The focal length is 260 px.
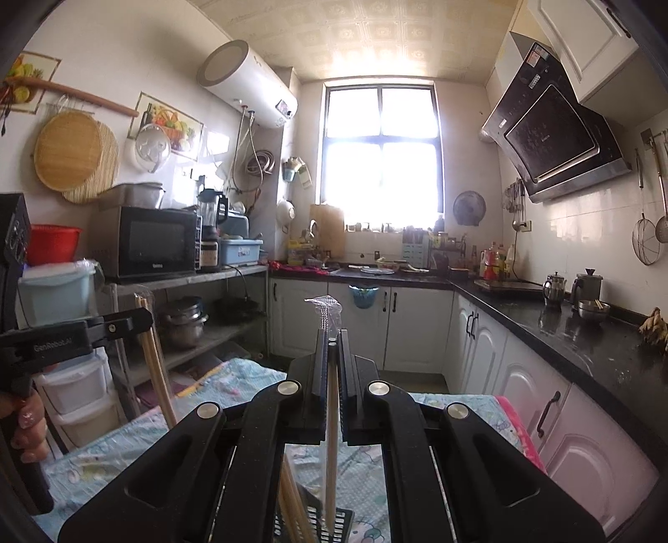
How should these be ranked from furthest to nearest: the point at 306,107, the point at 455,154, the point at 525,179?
the point at 306,107 > the point at 455,154 > the point at 525,179

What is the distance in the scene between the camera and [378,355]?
1634mm

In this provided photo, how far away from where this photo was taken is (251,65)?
3.727 feet

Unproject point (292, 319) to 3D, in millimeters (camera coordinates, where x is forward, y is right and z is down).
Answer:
(1743, -273, 310)

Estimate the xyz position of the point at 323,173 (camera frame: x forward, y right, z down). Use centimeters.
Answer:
(226.5, -7.7, -94.7)

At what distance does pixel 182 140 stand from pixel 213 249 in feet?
2.548

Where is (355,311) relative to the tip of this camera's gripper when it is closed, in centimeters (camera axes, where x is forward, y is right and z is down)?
(150.3, 15.2, 19.8)

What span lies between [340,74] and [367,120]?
58.6cm

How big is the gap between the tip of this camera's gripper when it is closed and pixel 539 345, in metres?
0.613

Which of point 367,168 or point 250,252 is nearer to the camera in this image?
point 250,252

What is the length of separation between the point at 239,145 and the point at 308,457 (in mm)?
1933

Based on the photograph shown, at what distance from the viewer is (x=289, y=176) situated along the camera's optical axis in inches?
81.21

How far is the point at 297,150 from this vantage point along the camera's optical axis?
2.207 meters

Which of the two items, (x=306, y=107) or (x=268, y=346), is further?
(x=306, y=107)

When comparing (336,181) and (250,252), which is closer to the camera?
(250,252)

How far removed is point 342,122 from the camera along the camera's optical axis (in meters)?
2.210

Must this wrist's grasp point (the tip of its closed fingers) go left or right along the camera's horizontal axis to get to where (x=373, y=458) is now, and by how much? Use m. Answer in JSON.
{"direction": "right", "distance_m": 0.069}

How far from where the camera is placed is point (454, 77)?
1736mm

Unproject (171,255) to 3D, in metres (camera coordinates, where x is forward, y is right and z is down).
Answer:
(0.894, -0.650, -0.077)

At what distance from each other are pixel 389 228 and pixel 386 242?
11.7cm

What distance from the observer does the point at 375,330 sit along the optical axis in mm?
1615

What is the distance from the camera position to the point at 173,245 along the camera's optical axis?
89.4 cm

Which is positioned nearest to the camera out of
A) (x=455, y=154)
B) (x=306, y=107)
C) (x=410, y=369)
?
(x=410, y=369)

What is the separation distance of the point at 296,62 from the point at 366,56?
0.656 metres

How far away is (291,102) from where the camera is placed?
171.0 centimetres

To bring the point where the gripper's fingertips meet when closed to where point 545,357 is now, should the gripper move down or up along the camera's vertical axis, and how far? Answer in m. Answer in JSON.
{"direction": "down", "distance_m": 0.160}

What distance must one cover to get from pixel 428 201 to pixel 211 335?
1.941m
